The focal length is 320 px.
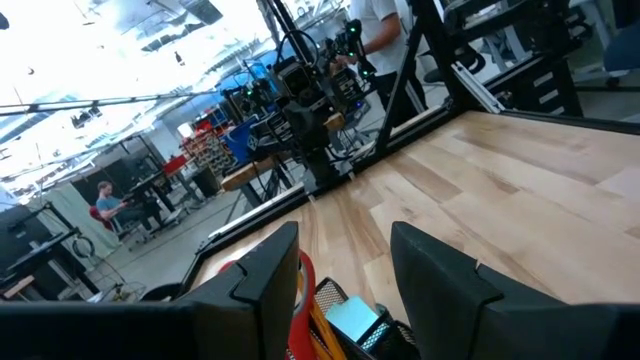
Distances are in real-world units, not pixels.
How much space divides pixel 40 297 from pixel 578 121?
4427 millimetres

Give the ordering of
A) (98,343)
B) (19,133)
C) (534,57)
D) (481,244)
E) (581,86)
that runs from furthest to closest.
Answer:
(19,133) → (581,86) → (534,57) → (481,244) → (98,343)

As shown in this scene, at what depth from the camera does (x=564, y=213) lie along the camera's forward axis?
341 mm

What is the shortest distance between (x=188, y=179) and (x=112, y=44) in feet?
7.059

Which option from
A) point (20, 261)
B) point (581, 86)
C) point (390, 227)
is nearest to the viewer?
point (390, 227)

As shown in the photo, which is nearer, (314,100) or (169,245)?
(314,100)

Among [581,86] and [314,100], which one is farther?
[581,86]

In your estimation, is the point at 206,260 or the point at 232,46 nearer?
the point at 206,260

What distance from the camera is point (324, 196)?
0.770 m

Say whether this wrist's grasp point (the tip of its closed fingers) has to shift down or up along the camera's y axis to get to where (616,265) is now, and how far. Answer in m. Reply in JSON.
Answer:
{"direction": "down", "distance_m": 0.050}

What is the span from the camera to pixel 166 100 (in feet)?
15.949

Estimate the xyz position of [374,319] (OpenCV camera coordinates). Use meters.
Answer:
(0.048, 0.127, 0.298)

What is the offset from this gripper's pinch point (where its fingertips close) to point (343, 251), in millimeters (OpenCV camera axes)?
(23, 89, 399)

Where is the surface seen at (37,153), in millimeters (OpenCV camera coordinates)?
(-3882, -397, 4366)

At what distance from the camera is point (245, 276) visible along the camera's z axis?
0.218ft

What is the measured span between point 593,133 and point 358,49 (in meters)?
1.590

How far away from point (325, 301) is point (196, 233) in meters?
4.264

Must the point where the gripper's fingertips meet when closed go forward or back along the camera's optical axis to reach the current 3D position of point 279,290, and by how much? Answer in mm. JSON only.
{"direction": "back", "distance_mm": 38}

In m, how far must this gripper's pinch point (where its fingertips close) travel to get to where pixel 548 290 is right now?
0.262

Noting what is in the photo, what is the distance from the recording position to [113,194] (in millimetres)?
4919

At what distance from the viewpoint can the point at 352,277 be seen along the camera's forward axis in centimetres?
43.9

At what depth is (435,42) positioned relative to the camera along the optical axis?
2.325ft

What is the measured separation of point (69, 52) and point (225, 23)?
1.971m

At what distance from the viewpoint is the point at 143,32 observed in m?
4.465

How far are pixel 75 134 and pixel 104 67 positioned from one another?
1058 millimetres

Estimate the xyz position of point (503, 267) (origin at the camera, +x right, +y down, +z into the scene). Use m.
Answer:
(0.182, 0.085, 0.323)

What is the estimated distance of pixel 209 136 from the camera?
16.439ft
